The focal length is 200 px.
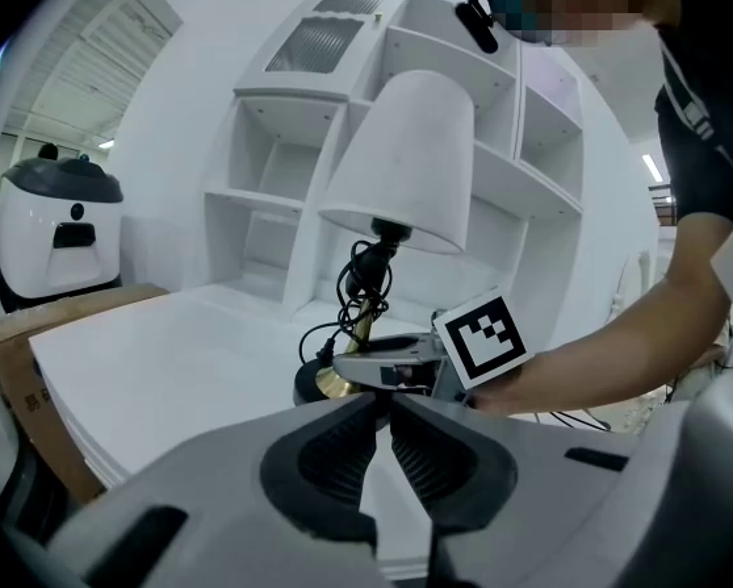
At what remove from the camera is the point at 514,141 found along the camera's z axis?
0.340m

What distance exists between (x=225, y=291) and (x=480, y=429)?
1.936ft

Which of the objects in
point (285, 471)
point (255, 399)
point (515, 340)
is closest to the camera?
point (285, 471)

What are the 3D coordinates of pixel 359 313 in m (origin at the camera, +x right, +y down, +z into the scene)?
(-0.008, 0.022, 0.218)

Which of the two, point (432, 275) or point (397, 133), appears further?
point (432, 275)

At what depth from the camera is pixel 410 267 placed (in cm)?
64.8

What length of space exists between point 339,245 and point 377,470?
595 millimetres

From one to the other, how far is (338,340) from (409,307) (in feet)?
1.062

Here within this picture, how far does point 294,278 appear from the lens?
412 mm

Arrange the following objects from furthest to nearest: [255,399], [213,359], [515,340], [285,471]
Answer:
[213,359] → [255,399] → [515,340] → [285,471]

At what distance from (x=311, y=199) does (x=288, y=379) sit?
1.080 feet

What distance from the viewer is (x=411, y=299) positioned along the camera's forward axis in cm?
66.6

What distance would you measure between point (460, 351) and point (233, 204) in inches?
25.12

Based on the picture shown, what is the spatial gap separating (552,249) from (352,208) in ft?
2.286

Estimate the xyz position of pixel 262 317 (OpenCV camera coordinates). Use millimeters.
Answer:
(-225, 50, 405)

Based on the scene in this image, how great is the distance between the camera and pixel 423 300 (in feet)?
2.186

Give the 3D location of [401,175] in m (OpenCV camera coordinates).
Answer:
(0.024, -0.086, 0.130)

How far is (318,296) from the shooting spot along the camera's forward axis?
642 mm

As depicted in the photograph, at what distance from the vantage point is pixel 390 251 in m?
0.200

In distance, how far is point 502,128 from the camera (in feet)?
1.236

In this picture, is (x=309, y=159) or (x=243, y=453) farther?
(x=309, y=159)

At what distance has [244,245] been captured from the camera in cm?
60.9

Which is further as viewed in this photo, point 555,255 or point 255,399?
point 555,255
